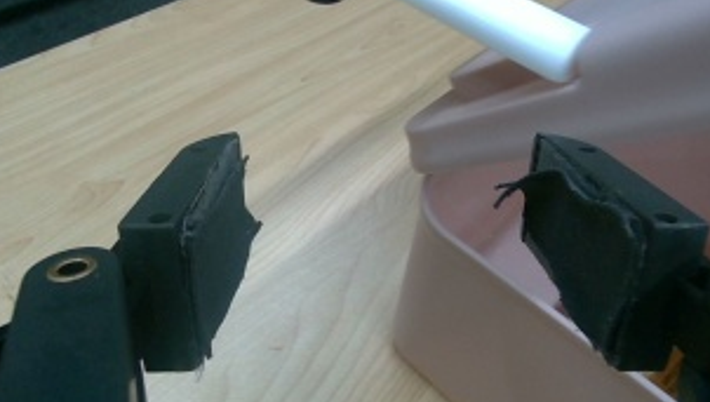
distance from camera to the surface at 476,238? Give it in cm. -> ~32.6 cm
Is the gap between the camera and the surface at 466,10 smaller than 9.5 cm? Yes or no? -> no
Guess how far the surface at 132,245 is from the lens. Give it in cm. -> ~7.4 cm
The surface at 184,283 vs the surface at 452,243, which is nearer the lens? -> the surface at 184,283
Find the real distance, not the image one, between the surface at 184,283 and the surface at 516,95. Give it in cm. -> ~12.9 cm
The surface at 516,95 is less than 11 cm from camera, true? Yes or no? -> no
